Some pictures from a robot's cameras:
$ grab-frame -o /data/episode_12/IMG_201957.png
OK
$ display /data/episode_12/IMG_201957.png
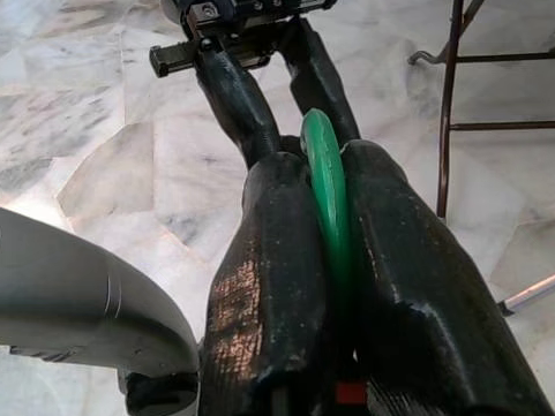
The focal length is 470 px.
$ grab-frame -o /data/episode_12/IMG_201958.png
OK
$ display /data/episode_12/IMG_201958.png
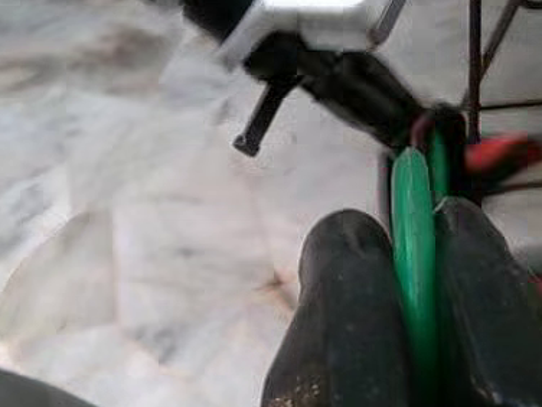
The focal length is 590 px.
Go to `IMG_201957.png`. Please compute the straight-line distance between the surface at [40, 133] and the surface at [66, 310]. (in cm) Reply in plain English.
About 125.3 cm apart.
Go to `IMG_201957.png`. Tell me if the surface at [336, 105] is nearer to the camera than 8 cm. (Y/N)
N
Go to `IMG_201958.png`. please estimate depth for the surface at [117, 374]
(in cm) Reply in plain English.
The surface at [117, 374] sits about 97.0 cm away.
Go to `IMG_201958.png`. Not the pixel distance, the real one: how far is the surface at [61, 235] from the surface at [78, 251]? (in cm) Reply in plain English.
I'd say 7.4 cm.
